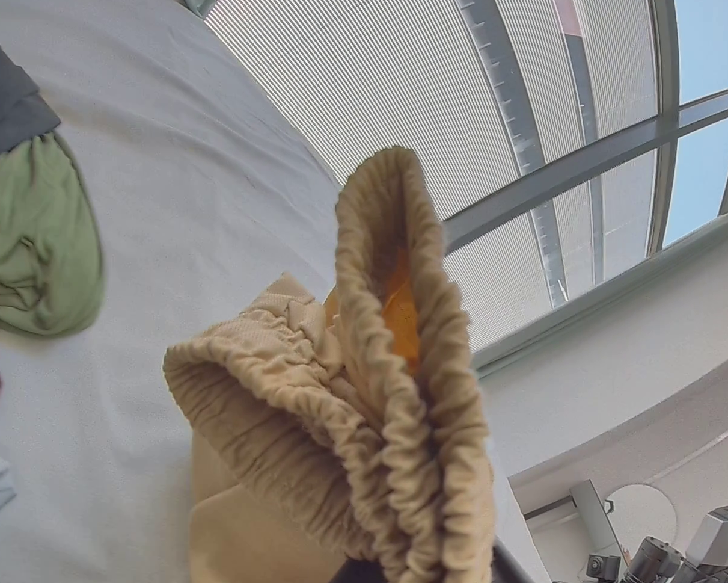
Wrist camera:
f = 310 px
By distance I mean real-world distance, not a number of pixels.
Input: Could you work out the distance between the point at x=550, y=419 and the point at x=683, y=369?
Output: 985 millimeters
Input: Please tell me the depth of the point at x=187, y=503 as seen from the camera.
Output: 170 millimeters
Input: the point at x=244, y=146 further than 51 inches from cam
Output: no
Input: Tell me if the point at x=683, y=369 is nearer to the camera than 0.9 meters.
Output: no
